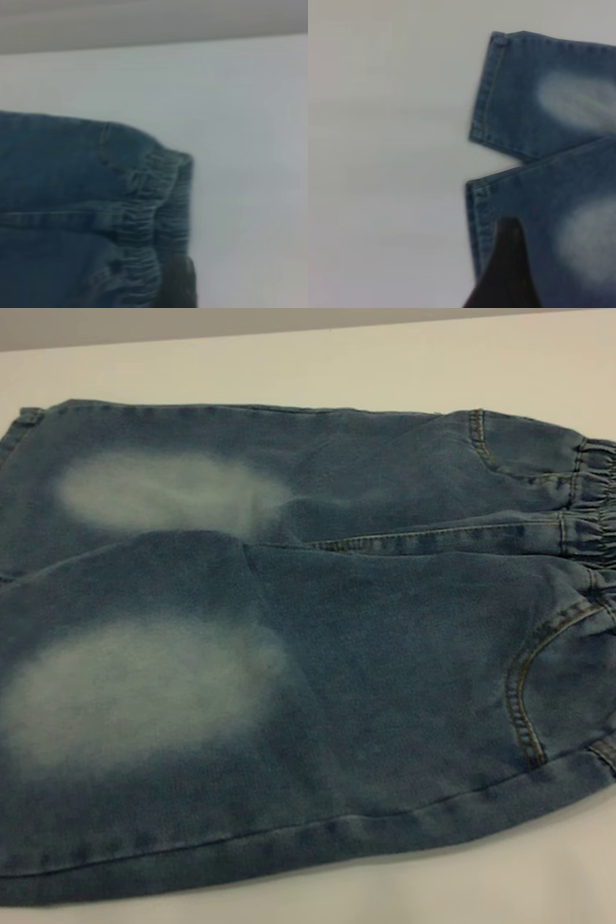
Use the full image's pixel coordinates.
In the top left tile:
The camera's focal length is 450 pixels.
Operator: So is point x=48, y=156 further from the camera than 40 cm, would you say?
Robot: Yes.
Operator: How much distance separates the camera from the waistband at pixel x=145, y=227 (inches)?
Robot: 19.3 in.
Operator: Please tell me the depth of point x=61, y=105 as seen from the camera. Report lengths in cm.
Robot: 66.9 cm.
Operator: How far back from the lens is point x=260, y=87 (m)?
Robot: 0.644 m.
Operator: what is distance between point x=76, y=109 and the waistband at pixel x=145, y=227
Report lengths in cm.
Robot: 24.9 cm.
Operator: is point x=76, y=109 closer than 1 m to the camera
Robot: Yes.
